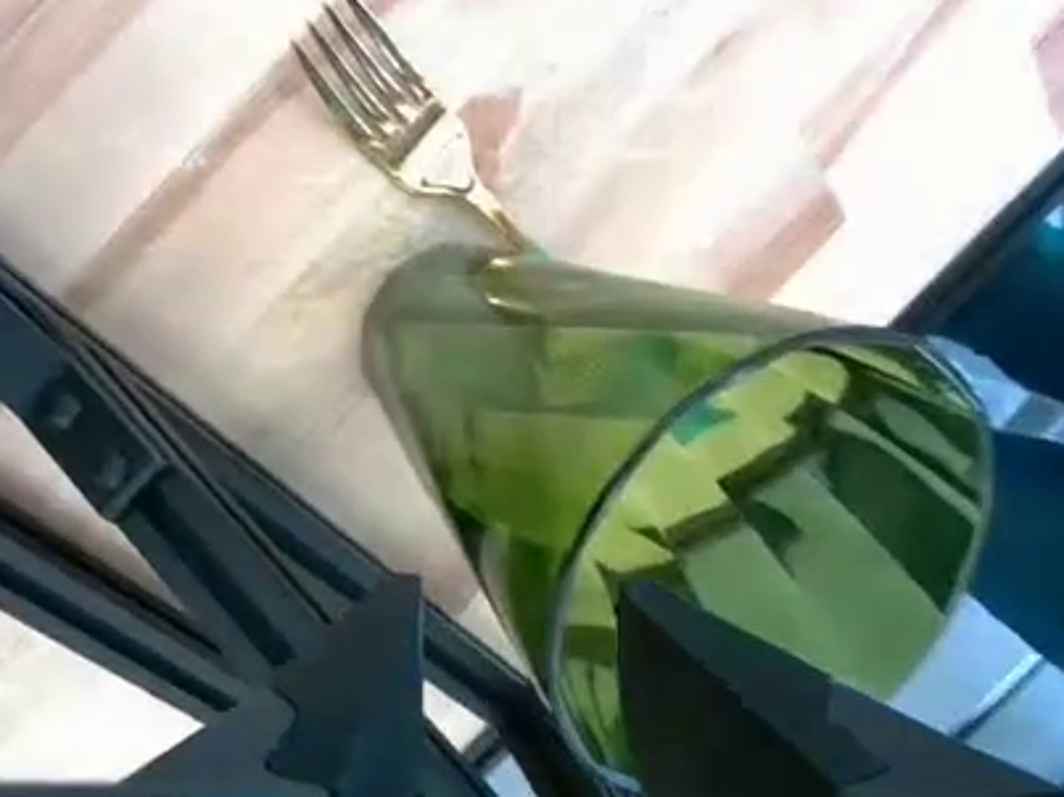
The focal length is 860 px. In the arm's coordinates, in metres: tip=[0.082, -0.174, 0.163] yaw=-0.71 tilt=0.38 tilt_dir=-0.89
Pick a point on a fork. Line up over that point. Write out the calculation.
Fork: at (397, 120)
Going straight down, the gripper lands at: (278, 326)
Gap right in the image: about 0.038 m
Gap up in the image: about 0.057 m
Image right, in the arm's axes = (cos(yaw), sin(yaw)) = (cos(-0.71), sin(-0.71)) = (0.758, -0.652)
Image up, in the arm's axes = (-sin(yaw), cos(yaw)) = (0.652, 0.758)
Move = gap right * image right + gap up * image up = 0.038 * (0.758, -0.652) + 0.057 * (0.652, 0.758) = (0.066, 0.018) m
New position = tip + move = (0.082, -0.174) + (0.066, 0.018) = (0.148, -0.156) m
Length of the move = sqrt(0.066^2 + 0.018^2) = 0.068 m
Lined up to begin with (within 0.02 m)? 0.068 >= 0.02, so no
